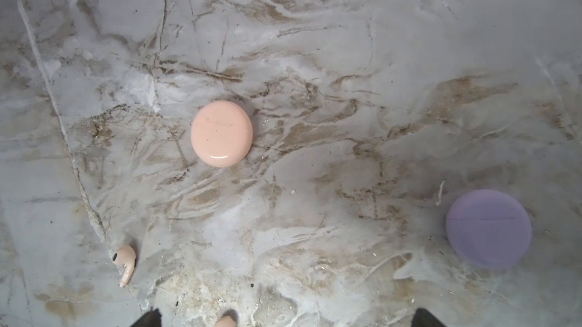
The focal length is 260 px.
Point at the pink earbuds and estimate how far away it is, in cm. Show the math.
Position in the image: (125, 262)
Endpoints: (121, 247), (130, 278)
Apparent size = sqrt((130 - 121)^2 + (278 - 247)^2) = 32 px
True size: about 2.7 cm
Distance from the camera = focal length * true size / apparent size = 260 * 2.7 / 32 = 21.9 cm
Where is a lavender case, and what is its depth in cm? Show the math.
Position in the image: (489, 229)
Endpoints: (466, 259), (511, 196)
Apparent size = sqrt((511 - 466)^2 + (259 - 196)^2) = 77 px
True size: about 4.9 cm
Distance from the camera = focal length * true size / apparent size = 260 * 4.9 / 77 = 16.5 cm
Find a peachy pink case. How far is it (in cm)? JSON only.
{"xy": [221, 134], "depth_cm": 19.5}
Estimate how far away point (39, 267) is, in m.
0.228
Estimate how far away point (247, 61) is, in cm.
21.9
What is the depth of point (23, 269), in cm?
23.0
